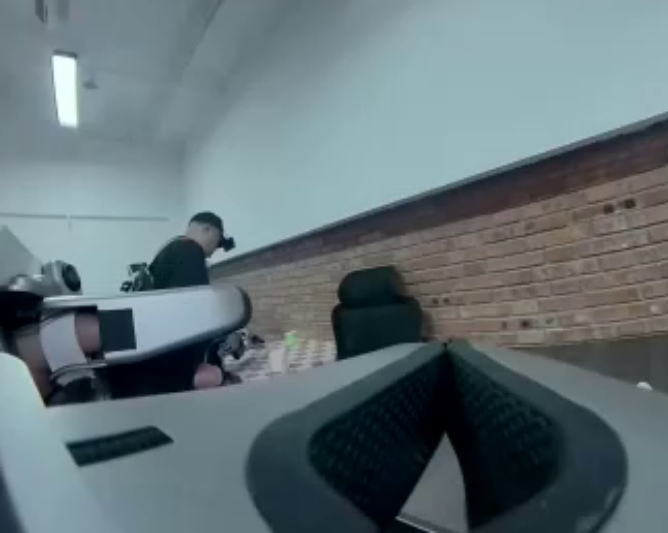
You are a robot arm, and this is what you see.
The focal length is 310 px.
> what is distance between the spot at pixel (309, 168) and the dark chair at (383, 319)
[A] 1.71 metres [B] 0.89 metres [C] 0.46 metres
[B]
> What is the depth value of the dark chair at (383, 319)?
[A] 1.39 metres [B] 2.27 metres
[A]
> For this image, is the camera closer to the spot at pixel (309, 168) or not, when compared with the spot at pixel (646, 327)?
[A] Yes [B] No
[B]
> What's the z-distance of the spot at pixel (447, 304) from the camera?
[A] 2.43 metres [B] 1.25 metres
[B]
> What's the camera depth reading for the spot at pixel (249, 85)?
[A] 1.64 metres [B] 2.33 metres
[B]
> The spot at pixel (497, 230) is how far from the camera?
[A] 4.68 metres [B] 1.69 metres [C] 2.82 metres [D] 1.02 metres
[D]
> Where along the depth axis is the spot at pixel (216, 201), counting from the camera?
[A] 4.62 metres [B] 2.98 metres
[B]
